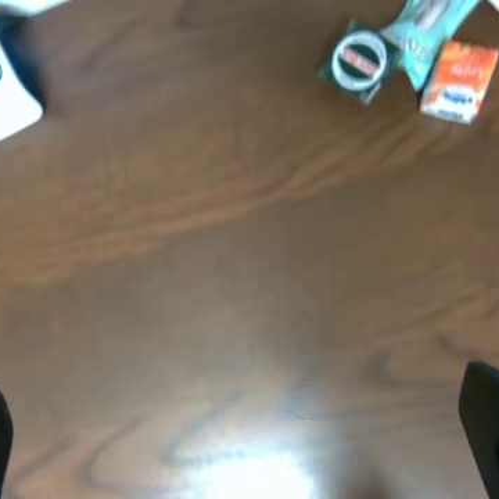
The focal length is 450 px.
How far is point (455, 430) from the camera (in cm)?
43.4
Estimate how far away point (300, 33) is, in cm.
51.5
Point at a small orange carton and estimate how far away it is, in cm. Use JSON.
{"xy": [453, 94], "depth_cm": 45.0}
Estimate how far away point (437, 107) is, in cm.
45.8
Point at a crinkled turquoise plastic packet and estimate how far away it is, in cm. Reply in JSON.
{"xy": [429, 21], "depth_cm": 46.1}
